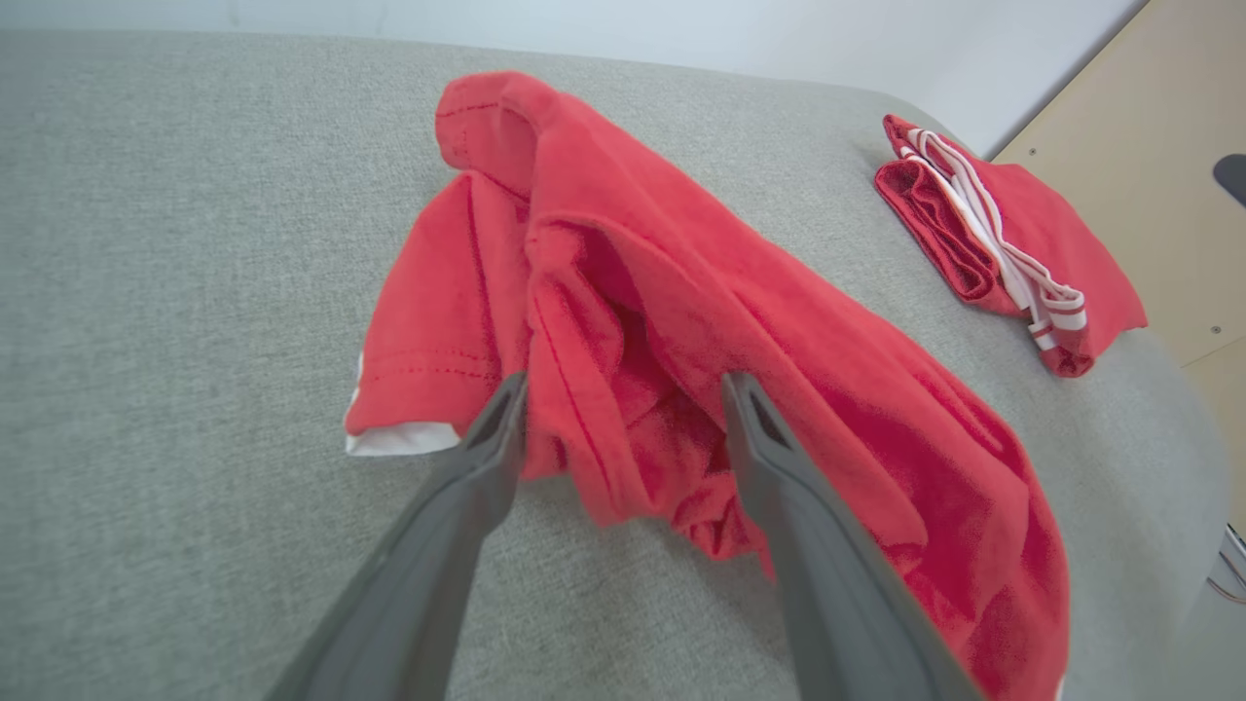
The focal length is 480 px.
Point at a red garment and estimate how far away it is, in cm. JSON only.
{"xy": [1027, 266], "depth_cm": 26.2}
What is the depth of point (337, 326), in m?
0.137
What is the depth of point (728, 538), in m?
0.130
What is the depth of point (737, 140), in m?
0.290
